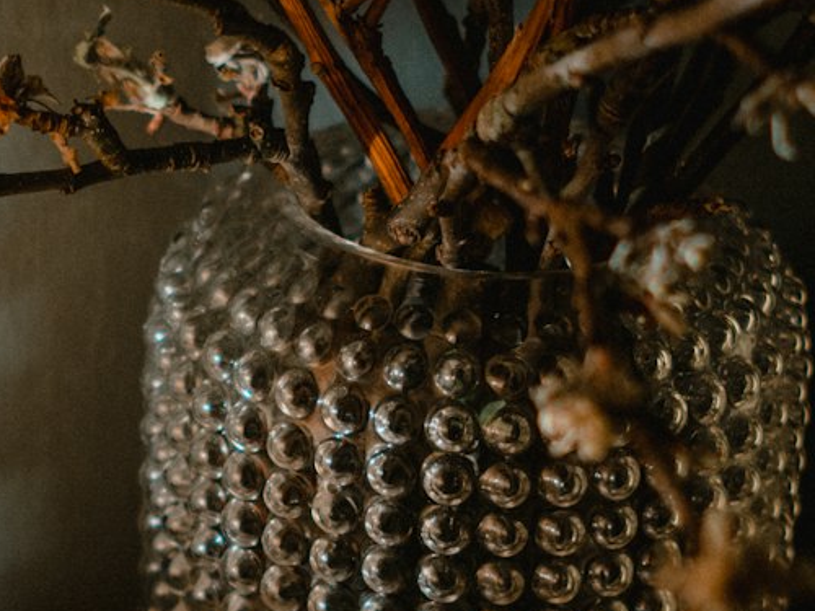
Input: Which is the more distant of the spot at pixel <51, 473> and the glass vase rim seen at <393, 258>? Answer in a sentence.
Output: From the camera's viewpoint, the farther of the spot at pixel <51, 473> and the glass vase rim seen at <393, 258> is the spot at pixel <51, 473>.
Input: Which is the more distant of the spot at pixel <85, 403> and the spot at pixel <414, 362>? Answer in a sentence.
Output: From the camera's viewpoint, the farther of the spot at pixel <85, 403> and the spot at pixel <414, 362> is the spot at pixel <85, 403>.
Input: Camera distance of the spot at pixel <737, 334>? Answer in a sentence.
Output: The spot at pixel <737, 334> appears at a camera distance of 815 millimetres.
